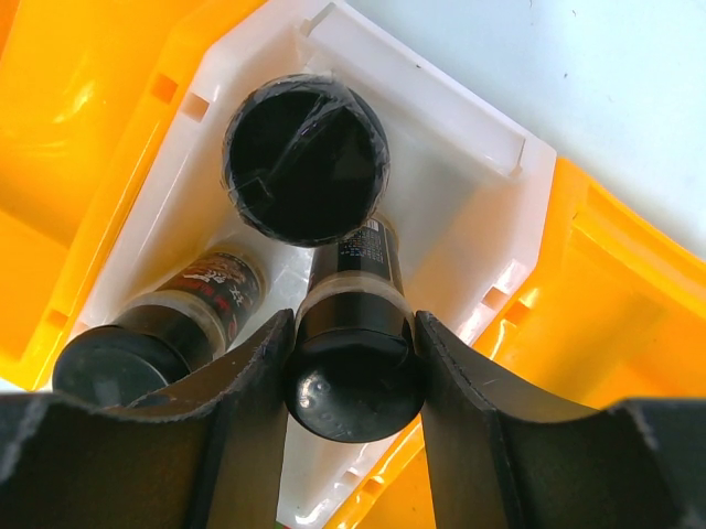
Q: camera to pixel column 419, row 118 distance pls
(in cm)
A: ~16.1 centimetres.
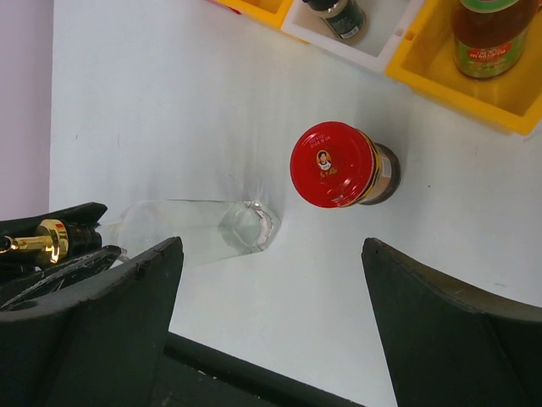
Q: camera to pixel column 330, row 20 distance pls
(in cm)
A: ~32.5 centimetres.
